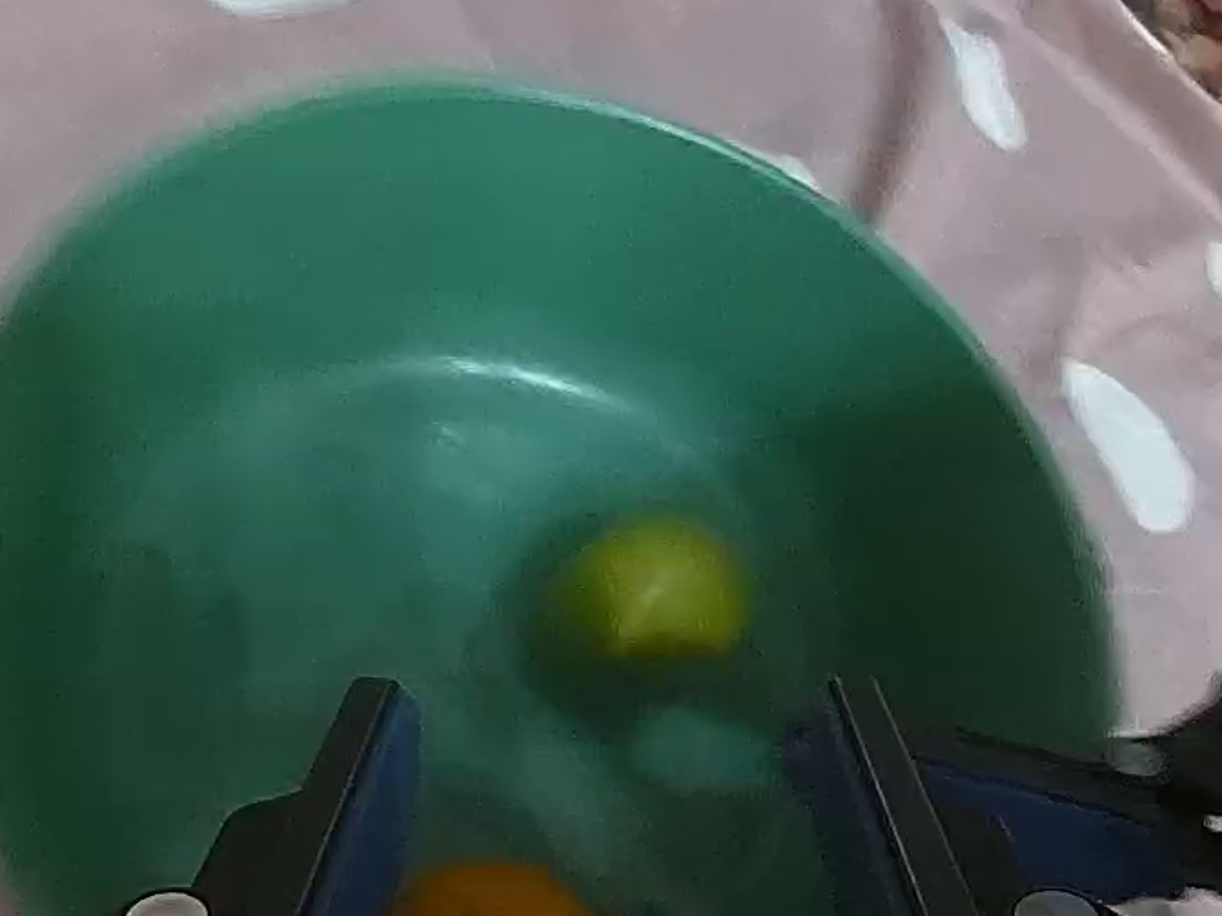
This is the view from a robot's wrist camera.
### What's the actual width across the yellow-green fruit at column 660, row 589? Answer in a sentence.
The physical width of the yellow-green fruit at column 660, row 589 comes out to 4.0 cm.

### What's the as-the-crow-flies distance from the yellow-green fruit at column 660, row 589 to the green bowl at column 306, row 408? Answer in a sentence.
Going straight from the yellow-green fruit at column 660, row 589 to the green bowl at column 306, row 408 covers 8.9 cm.

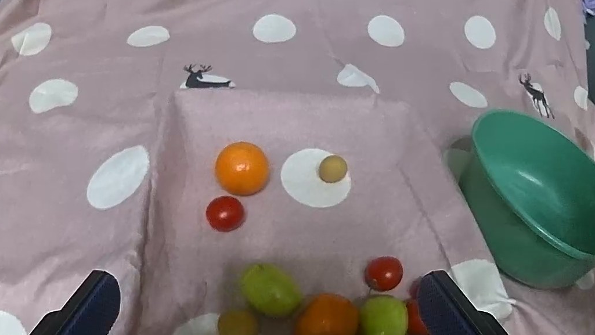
### What's the actual width across the tomato at column 226, row 213? Answer in a sentence.
The physical width of the tomato at column 226, row 213 comes out to 3.0 cm.

### What's the as-the-crow-flies distance from the tomato at column 226, row 213 to the green bowl at column 548, row 213? Answer in a sentence.
Going straight from the tomato at column 226, row 213 to the green bowl at column 548, row 213 covers 37.0 cm.

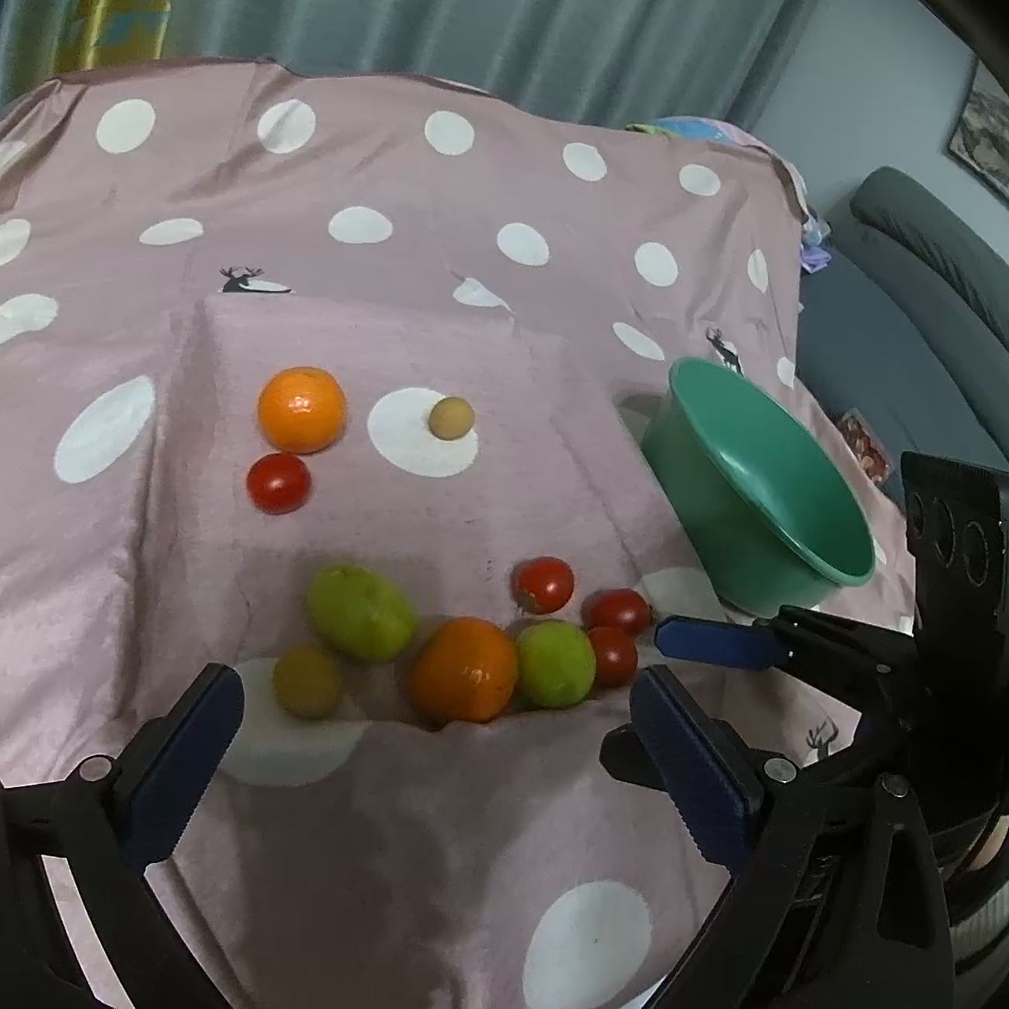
### What's the as-the-crow-flies distance from the orange at column 300, row 411 to the tomato at column 279, row 481? Answer in a sentence.
Going straight from the orange at column 300, row 411 to the tomato at column 279, row 481 covers 4.0 cm.

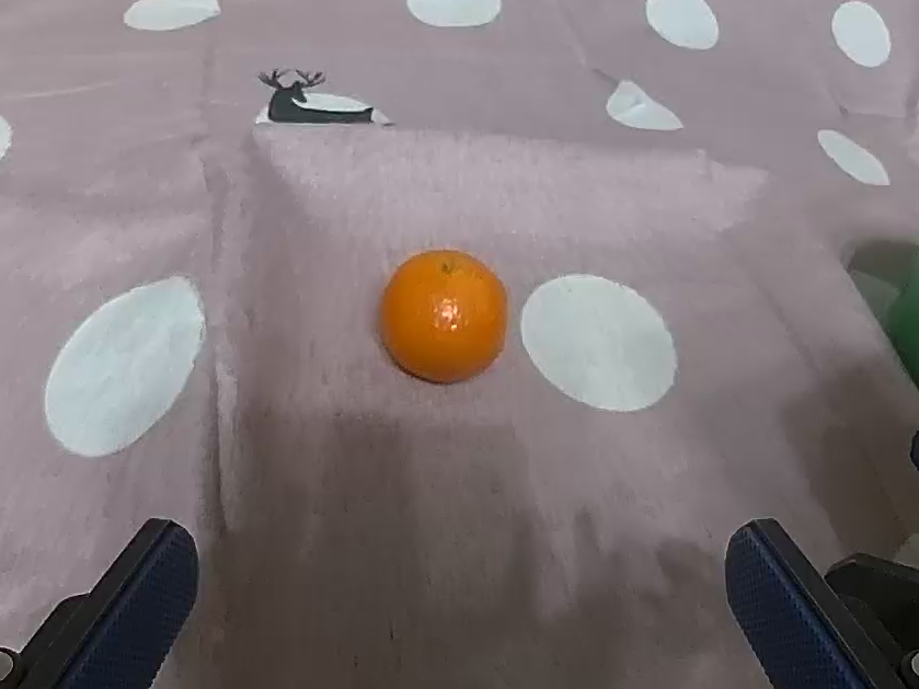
### What's the as-the-crow-flies distance from the orange at column 443, row 313 to the pink spotted cloth at column 162, row 47? Answer in a sentence.
Going straight from the orange at column 443, row 313 to the pink spotted cloth at column 162, row 47 covers 28.5 cm.

